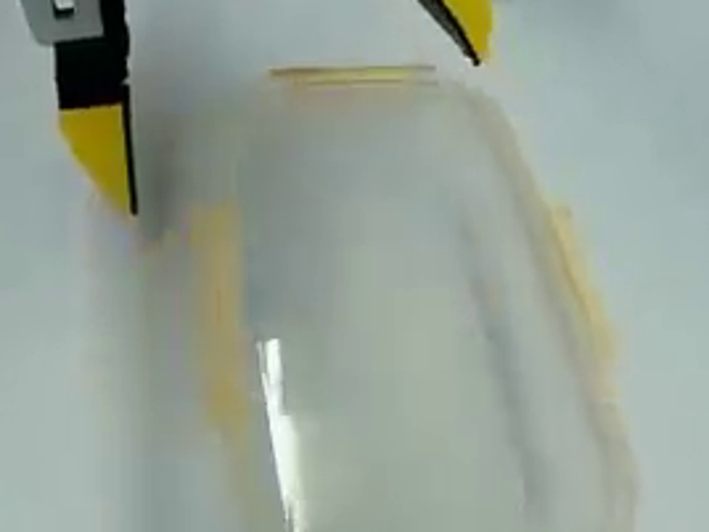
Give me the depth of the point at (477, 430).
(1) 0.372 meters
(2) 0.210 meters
(2) 0.210 meters
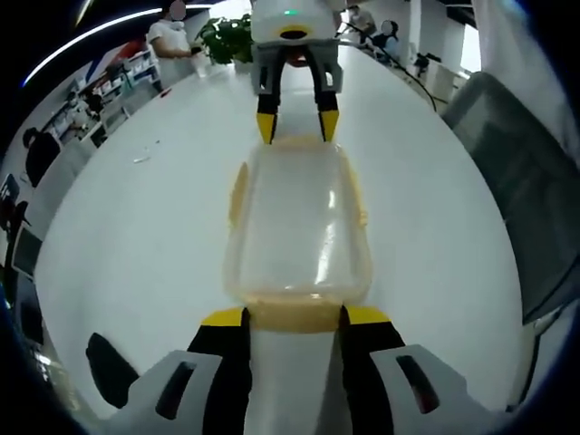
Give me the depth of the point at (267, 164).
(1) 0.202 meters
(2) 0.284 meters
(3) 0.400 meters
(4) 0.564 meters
(1) 0.202 meters
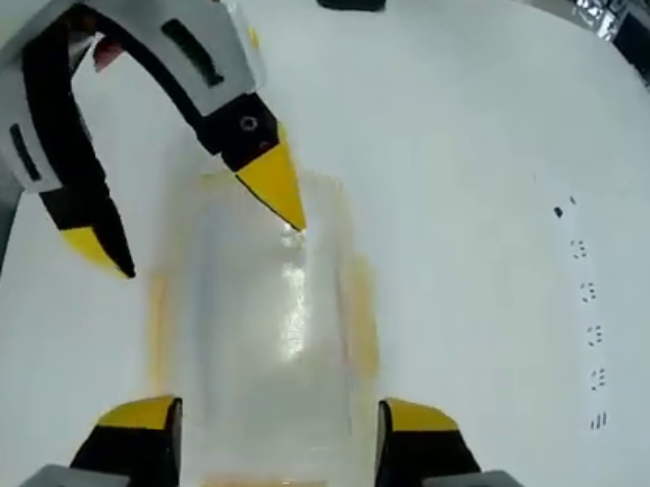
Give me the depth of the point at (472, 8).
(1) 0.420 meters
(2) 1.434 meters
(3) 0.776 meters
(1) 0.420 meters
